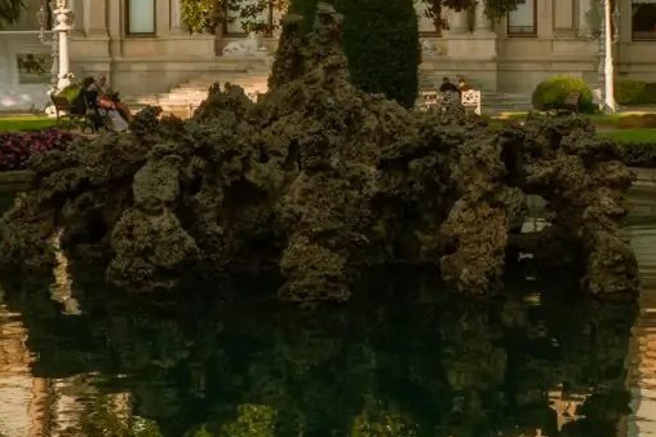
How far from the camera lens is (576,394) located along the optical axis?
769cm

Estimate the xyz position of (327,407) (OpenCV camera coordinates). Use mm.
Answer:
(-3, 921, 7468)

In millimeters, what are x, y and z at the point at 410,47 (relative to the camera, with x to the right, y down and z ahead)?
(1131, -2359, 20861)

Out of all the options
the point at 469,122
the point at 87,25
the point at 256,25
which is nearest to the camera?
the point at 469,122

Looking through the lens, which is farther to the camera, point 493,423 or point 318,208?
point 318,208

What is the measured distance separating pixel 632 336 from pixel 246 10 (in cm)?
2038

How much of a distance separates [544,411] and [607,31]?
32.2 meters

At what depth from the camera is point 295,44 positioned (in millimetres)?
14176

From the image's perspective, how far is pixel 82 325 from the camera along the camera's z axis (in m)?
9.85

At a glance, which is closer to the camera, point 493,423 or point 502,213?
point 493,423

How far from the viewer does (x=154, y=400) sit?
7.63m

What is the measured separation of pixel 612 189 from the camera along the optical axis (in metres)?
11.9

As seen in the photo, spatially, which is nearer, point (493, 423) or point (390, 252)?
point (493, 423)

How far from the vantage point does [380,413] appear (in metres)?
7.35

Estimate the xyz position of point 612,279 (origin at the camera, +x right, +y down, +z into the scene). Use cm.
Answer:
(203, 44, 1084)

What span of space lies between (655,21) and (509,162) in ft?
125

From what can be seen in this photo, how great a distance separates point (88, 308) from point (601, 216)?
3875mm

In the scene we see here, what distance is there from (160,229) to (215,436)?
4.50 meters

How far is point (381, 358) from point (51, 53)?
3448 centimetres

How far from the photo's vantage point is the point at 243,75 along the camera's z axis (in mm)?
40894

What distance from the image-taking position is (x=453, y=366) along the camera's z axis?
846 centimetres

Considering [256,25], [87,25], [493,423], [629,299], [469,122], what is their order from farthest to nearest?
[87,25], [256,25], [469,122], [629,299], [493,423]

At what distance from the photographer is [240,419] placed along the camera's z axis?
7.22 m
